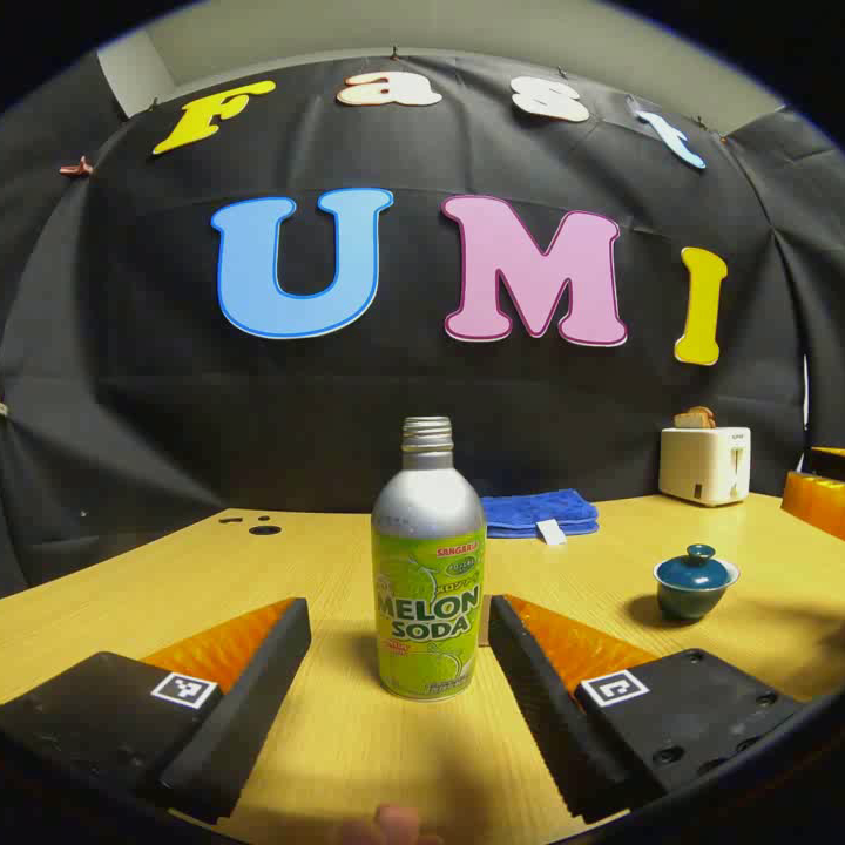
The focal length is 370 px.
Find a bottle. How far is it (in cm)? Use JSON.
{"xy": [427, 508], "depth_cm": 18.7}
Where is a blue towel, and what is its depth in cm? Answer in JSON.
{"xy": [511, 512], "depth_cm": 55.1}
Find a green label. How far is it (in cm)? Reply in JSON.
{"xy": [427, 570], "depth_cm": 18.1}
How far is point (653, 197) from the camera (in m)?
0.549
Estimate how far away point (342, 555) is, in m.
0.459
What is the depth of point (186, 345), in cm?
54.7
